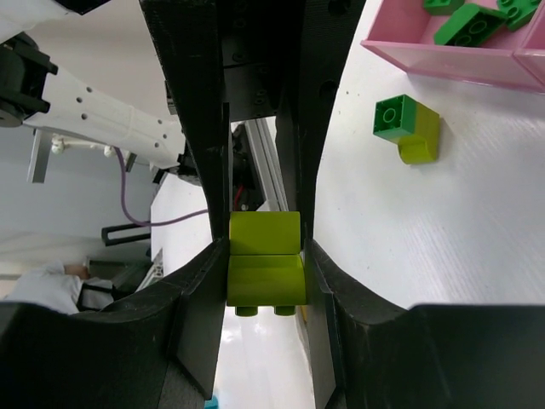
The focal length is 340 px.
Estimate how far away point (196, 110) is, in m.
0.125
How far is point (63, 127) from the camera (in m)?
0.389
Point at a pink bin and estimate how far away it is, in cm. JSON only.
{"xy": [404, 29], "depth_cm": 34.1}
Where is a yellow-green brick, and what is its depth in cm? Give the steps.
Position in the image: (258, 233)
Opposite edges: (230, 233), (300, 233)
Size in pixels = 300 - 230 = 70 px
Physical size ≈ 3.1 cm
Distance = focal length × physical size / size in pixels = 340 × 3.1 / 70 = 15.1 cm
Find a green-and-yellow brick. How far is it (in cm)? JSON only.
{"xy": [405, 123], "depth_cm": 29.0}
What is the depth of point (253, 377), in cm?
49.9
